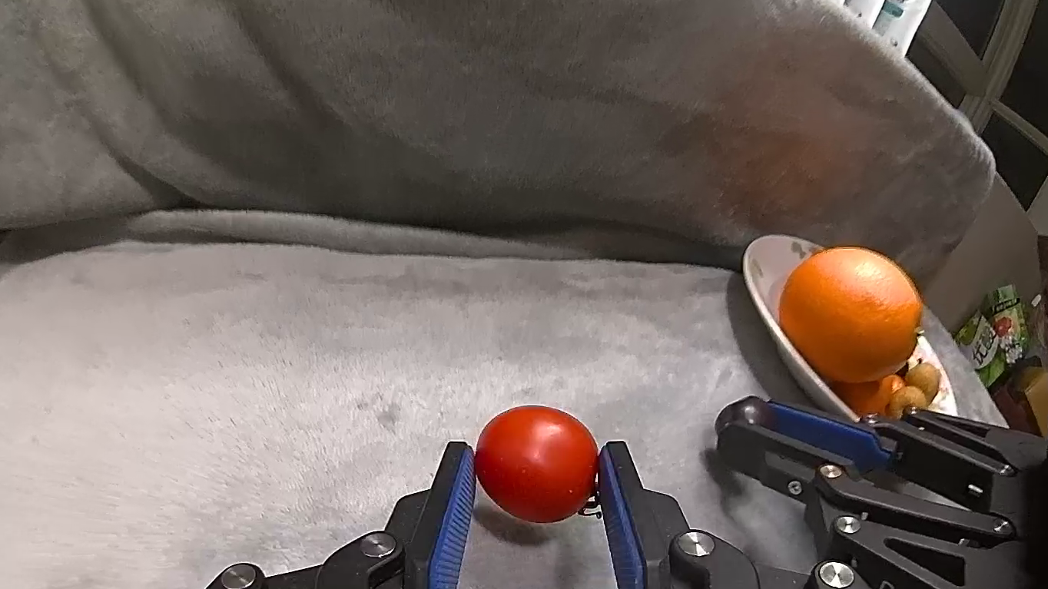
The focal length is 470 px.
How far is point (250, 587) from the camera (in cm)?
6.3
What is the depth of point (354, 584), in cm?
6.7
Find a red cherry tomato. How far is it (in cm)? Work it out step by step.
Location: (535, 459)
Edge pixels: (526, 519), (545, 407)
Span in the image = sqrt((545 - 526)^2 + (519 - 407)^2) = 114 px
True span: about 3.0 cm
Depth = focal length * true span / span in the image = 470 * 3.0 / 114 = 12.4 cm
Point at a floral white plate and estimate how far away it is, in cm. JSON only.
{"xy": [770, 258], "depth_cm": 27.3}
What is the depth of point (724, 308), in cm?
25.8
